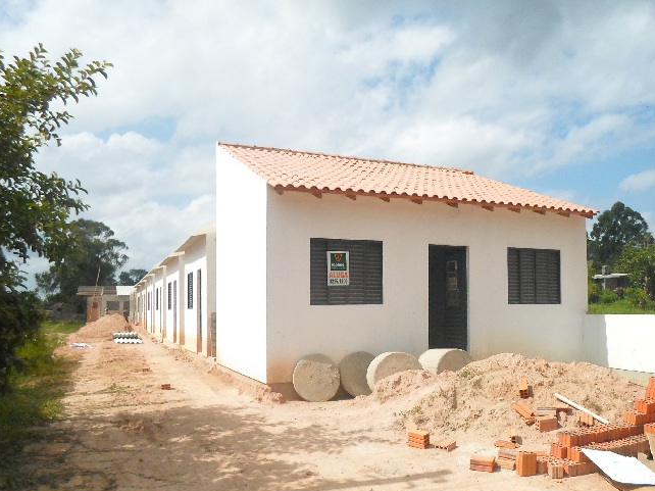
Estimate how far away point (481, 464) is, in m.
4.812
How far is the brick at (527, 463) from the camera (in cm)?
491.6
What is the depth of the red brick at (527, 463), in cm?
491.6
